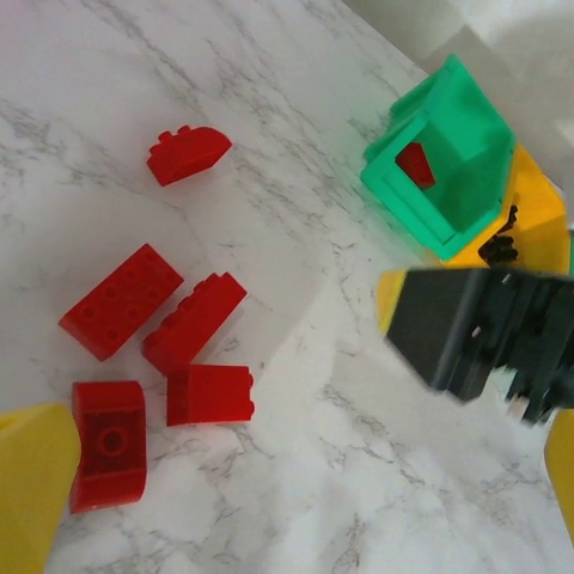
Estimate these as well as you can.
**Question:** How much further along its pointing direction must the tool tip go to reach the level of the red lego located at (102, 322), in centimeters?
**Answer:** Approx. 13.3 centimeters.

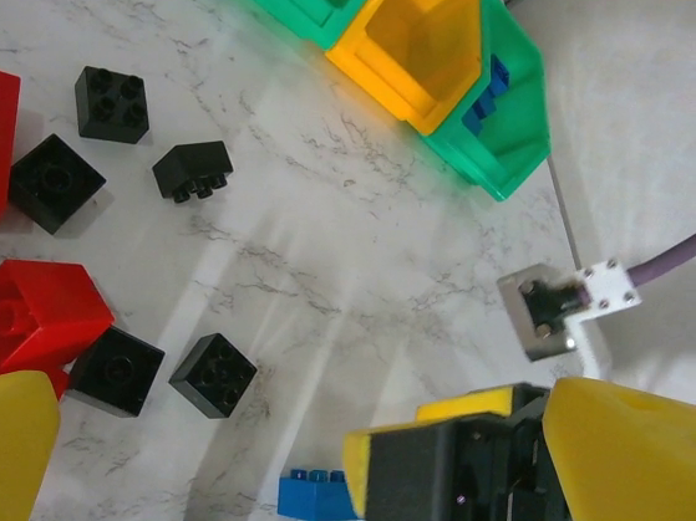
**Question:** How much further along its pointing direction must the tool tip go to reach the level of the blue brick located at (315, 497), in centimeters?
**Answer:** Approx. 8.7 centimeters.

